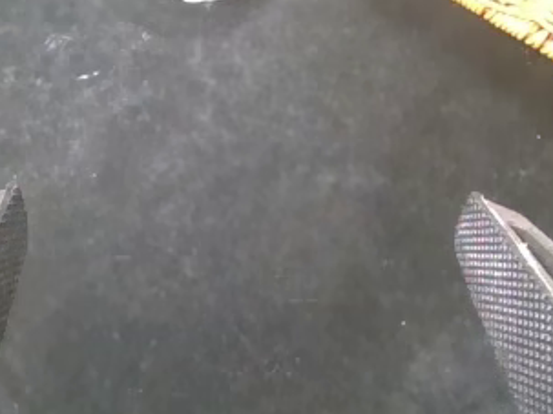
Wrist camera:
**Could you estimate how far pixel x=17, y=84 is from the camera?**
Depth: 0.292 m.

**Depth check: is pixel x=506, y=349 in front of pixel x=177, y=115 from the camera's point of view? Answer yes or no.**
Yes

**I'm wondering how far pixel x=17, y=84 is from pixel x=177, y=115.**
Just about 0.088 m.

**Tell me the distance from the viewpoint to pixel x=296, y=212.**
0.260 m from the camera.

